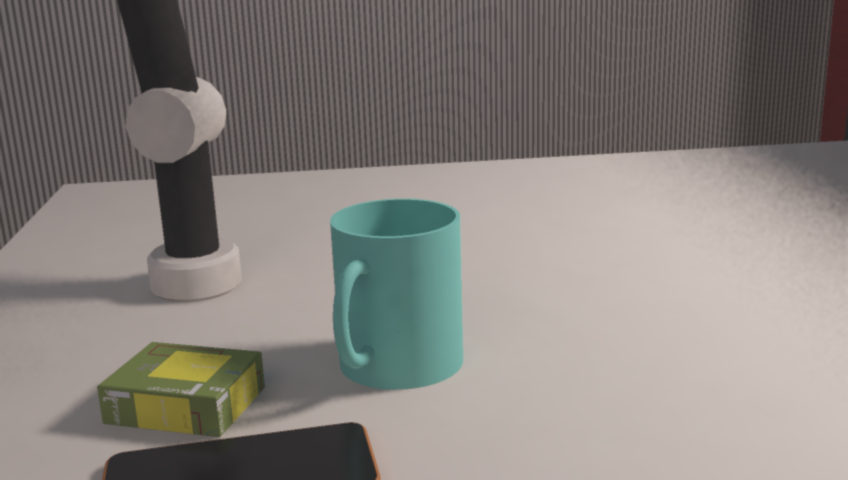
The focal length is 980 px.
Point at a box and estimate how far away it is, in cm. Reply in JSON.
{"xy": [182, 388], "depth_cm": 62.1}
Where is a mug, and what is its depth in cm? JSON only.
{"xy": [397, 292], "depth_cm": 64.7}
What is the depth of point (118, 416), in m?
0.63
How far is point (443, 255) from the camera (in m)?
0.65
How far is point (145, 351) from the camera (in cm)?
67.5
